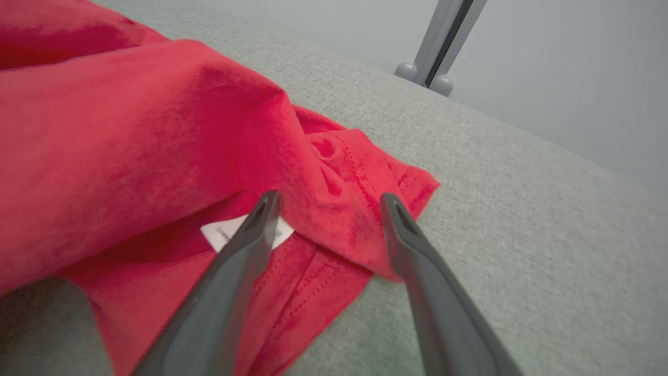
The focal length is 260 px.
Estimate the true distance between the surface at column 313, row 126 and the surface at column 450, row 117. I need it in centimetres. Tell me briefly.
About 12.6cm.
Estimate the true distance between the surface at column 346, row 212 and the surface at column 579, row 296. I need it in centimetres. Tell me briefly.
About 12.4cm.
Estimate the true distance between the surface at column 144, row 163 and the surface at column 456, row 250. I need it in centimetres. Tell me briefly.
About 12.8cm.
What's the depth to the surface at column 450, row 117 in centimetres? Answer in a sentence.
It's about 19.7cm away.
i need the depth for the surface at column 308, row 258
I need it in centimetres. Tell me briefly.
Looks like 9.8cm.
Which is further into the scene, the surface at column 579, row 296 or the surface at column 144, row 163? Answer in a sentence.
The surface at column 579, row 296 lies farther out.
